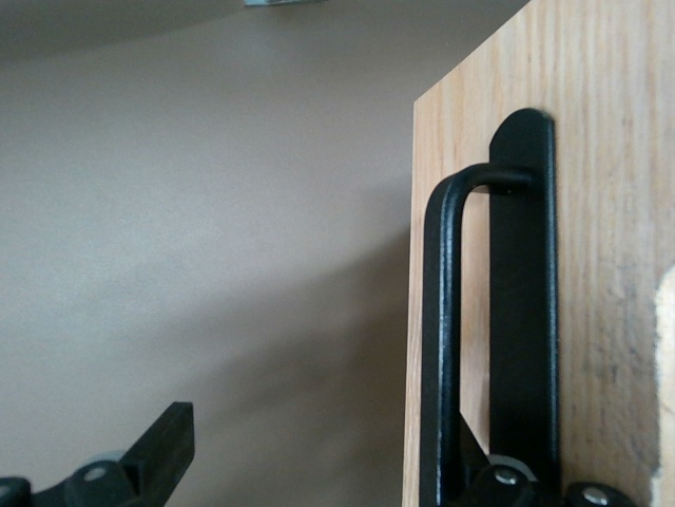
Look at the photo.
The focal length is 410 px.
farther of the surface at (x=27, y=283) and the surface at (x=230, y=59) ... surface at (x=230, y=59)
the surface at (x=463, y=110) depth value (centimetres) ... 17.6
estimated depth of the surface at (x=42, y=240) (centimetres) ... 30.9
depth reading for the surface at (x=216, y=350) (centimetres) ... 34.2
measured depth of the surface at (x=377, y=173) (centimetres) ... 38.8
the surface at (x=269, y=412) camera depth (centimetres) ... 35.2
